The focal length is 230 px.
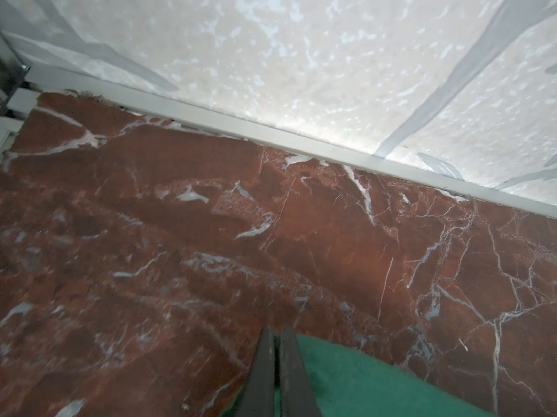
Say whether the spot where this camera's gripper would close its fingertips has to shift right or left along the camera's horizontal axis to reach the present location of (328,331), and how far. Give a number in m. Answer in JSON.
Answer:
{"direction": "right", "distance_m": 0.041}

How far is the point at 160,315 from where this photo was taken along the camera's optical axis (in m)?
0.16

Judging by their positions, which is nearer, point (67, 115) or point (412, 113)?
point (67, 115)

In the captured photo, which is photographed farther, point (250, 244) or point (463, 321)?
point (463, 321)

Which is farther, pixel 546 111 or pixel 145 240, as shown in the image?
pixel 546 111

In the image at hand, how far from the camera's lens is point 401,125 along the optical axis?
0.26 metres

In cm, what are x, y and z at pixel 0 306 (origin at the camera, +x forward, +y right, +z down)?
(14.0, -16.6, 5.5)

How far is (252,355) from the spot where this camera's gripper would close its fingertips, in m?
0.09

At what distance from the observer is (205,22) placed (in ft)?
0.58

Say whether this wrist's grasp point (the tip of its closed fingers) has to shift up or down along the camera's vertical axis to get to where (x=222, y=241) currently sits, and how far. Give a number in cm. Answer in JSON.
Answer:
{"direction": "up", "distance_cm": 2.5}

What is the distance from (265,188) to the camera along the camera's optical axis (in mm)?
218

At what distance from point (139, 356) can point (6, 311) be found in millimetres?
80

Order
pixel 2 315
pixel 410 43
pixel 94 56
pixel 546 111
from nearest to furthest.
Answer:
pixel 2 315 < pixel 410 43 < pixel 94 56 < pixel 546 111

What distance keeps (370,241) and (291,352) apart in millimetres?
177

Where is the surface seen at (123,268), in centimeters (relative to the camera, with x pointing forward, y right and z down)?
(16.4, -10.9, 4.0)

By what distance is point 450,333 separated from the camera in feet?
0.73

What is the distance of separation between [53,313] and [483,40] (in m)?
0.35

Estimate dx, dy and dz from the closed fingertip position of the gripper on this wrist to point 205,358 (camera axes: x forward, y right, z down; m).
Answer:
(0.067, -0.049, 0.045)

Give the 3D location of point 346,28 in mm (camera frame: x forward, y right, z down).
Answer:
(175, 51, -126)

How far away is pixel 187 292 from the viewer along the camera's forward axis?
17.1 centimetres

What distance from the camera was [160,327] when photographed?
15.9 cm

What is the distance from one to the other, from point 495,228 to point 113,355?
40.5 centimetres

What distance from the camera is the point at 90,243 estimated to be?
0.16m

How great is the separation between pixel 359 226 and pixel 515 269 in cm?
21.1

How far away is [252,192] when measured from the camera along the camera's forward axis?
213mm

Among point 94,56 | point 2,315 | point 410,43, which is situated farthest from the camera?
point 94,56

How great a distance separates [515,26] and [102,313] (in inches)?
13.37
